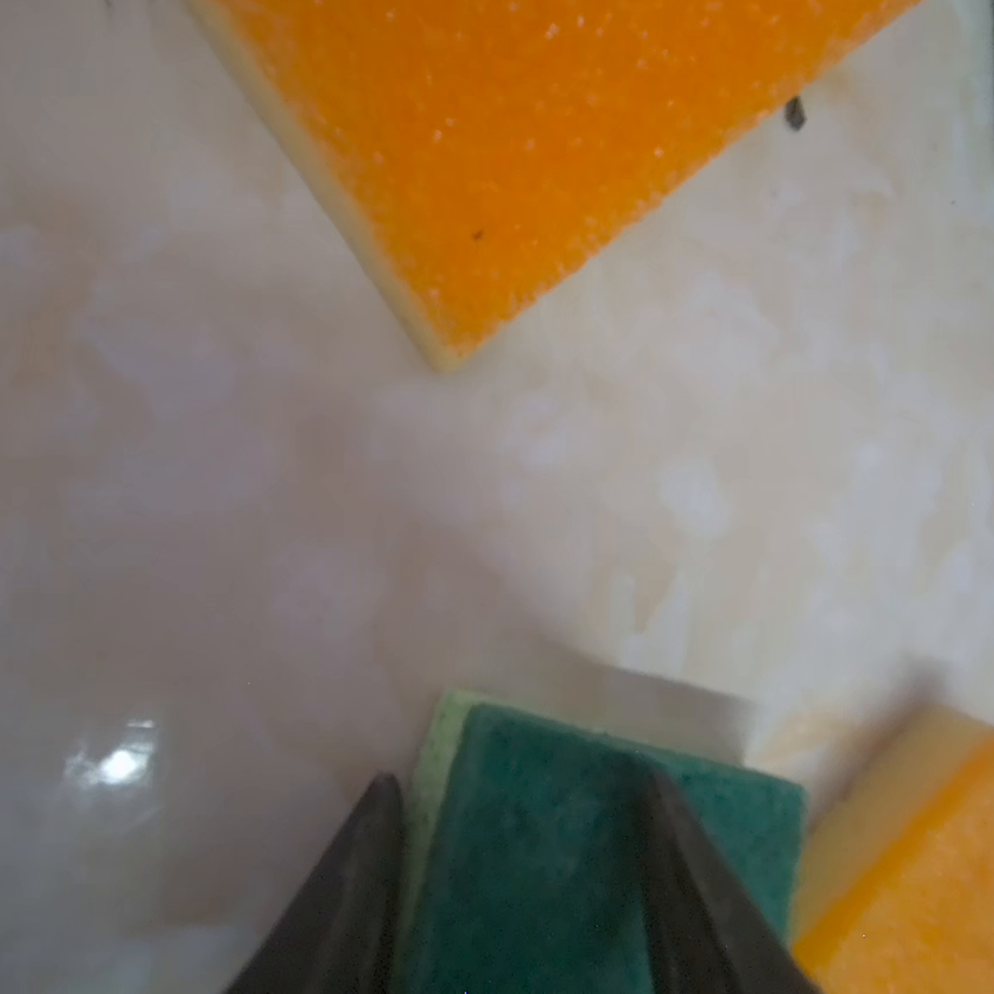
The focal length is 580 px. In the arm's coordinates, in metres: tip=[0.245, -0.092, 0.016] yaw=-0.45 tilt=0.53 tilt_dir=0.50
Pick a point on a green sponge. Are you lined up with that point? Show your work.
Green sponge: at (523, 880)
Spot straight below the gripper: (511, 811)
Error right in the picture ≈ -0.002 m
Error up in the picture ≈ -0.003 m
Picture right, in the arm's axes = (cos(yaw), sin(yaw)) = (cos(-0.45), sin(-0.45)) = (0.900, -0.435)
Picture up, in the arm's axes = (-sin(yaw), cos(yaw)) = (0.435, 0.900)
Move = error right × picture right + error up × picture up = -0.002 × (0.900, -0.435) + (-0.003) × (0.435, 0.900) = (-0.003, -0.002) m
Target = tip + move = (0.245, -0.092) + (-0.003, -0.002) = (0.242, -0.094) m
Distance to move = √((-0.003)² + (-0.002)²) = 0.004 m
Lined up (within 0.02 m)? 0.004 < 0.02, so yes
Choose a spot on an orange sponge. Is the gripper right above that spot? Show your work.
Orange sponge: at (489, 103)
Spot straight below the gripper: (511, 811)
Error right in the picture ≈ -0.006 m
Error up in the picture ≈ 0.100 m
Picture right, in the arm's axes = (cos(yaw), sin(yaw)) = (cos(-0.45), sin(-0.45)) = (0.900, -0.435)
Picture up, in the arm's axes = (-sin(yaw), cos(yaw)) = (0.435, 0.900)
Move = error right × picture right + error up × picture up = -0.006 × (0.900, -0.435) + 0.100 × (0.435, 0.900) = (0.038, 0.093) m
Target = tip + move = (0.245, -0.092) + (0.038, 0.093) = (0.283, 0.001) m
Distance to move = √(0.038² + 0.093²) = 0.100 m
Lined up (within 0.02 m)? 0.100 ≥ 0.02, so no
